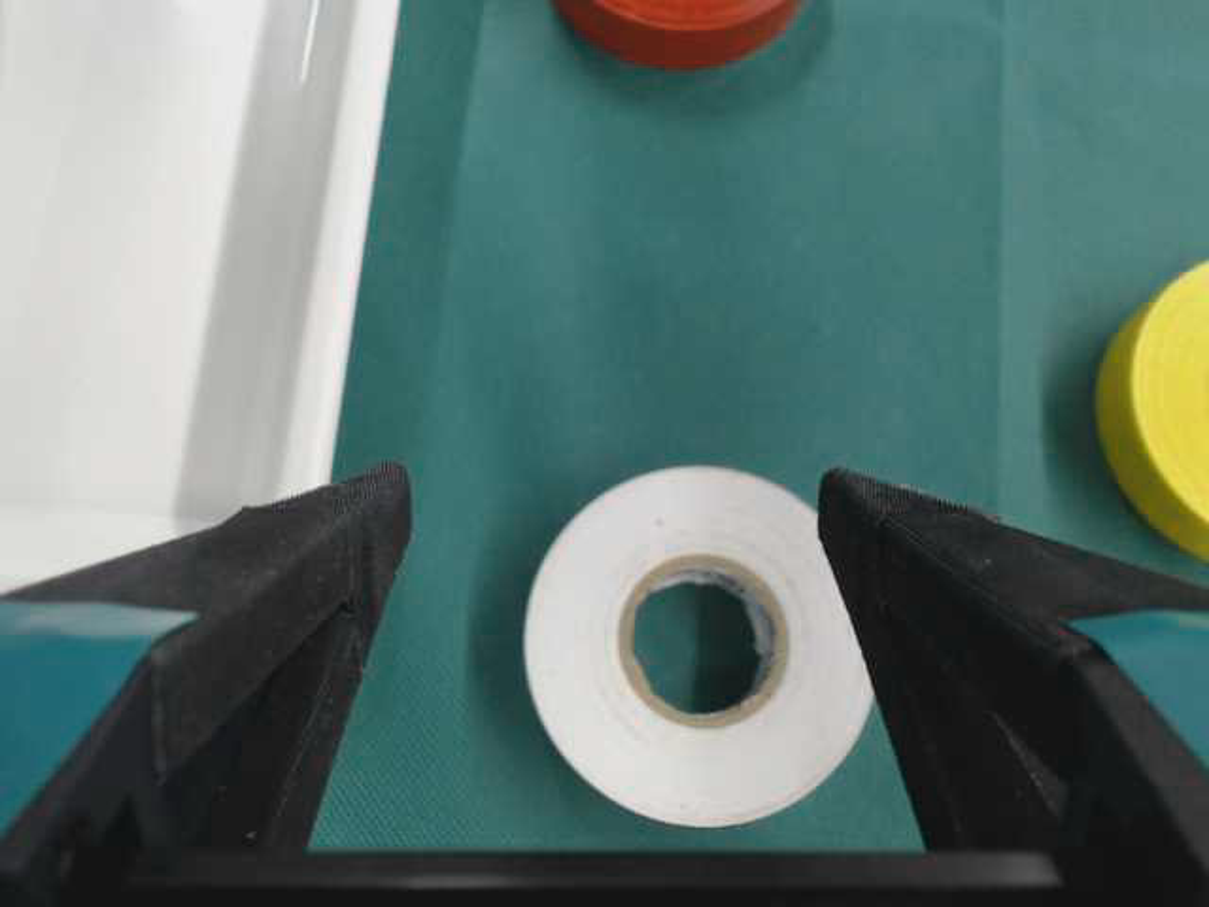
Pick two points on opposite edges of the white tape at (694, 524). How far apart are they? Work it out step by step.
Physical size ≈ 7.5 cm
Edges: (633, 481), (744, 820)
Size in pixels = √((744 - 633)² + (820 - 481)²) = 357 px
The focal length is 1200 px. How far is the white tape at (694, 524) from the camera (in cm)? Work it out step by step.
Depth = focal length × physical size / size in pixels = 1200 × 7.5 / 357 = 25.2 cm
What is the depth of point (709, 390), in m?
0.292
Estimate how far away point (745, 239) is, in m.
0.303
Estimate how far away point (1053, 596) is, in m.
0.106
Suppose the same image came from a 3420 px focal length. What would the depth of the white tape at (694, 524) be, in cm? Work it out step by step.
Depth = focal length × physical size / size in pixels = 3420 × 7.5 / 357 = 71.8 cm
